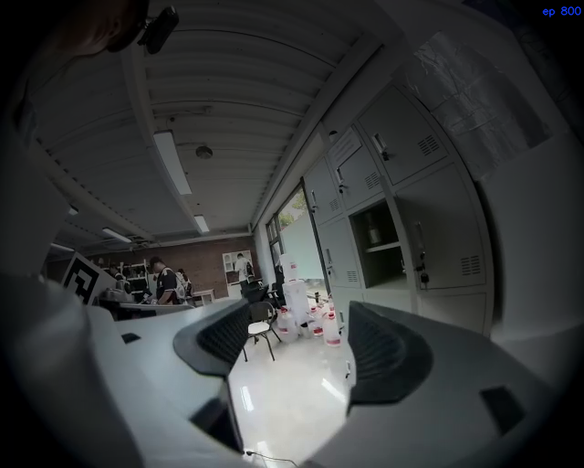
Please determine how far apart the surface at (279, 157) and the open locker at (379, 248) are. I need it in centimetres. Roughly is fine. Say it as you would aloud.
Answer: two hundred fifteen centimetres
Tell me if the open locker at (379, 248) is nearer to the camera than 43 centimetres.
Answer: no
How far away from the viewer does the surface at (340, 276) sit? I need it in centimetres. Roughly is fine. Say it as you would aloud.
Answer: eighty-four centimetres
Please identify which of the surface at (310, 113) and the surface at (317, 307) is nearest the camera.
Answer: the surface at (310, 113)
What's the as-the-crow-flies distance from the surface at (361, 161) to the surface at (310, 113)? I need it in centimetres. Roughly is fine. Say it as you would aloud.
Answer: one hundred thirty centimetres
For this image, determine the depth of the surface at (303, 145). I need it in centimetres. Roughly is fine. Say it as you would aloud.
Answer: one hundred seventy-three centimetres
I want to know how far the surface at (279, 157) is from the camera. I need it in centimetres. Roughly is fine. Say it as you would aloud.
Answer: two hundred fifteen centimetres
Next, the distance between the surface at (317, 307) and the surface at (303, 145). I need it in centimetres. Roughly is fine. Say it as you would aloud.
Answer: two hundred twenty-five centimetres
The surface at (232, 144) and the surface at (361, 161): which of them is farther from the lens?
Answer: the surface at (232, 144)
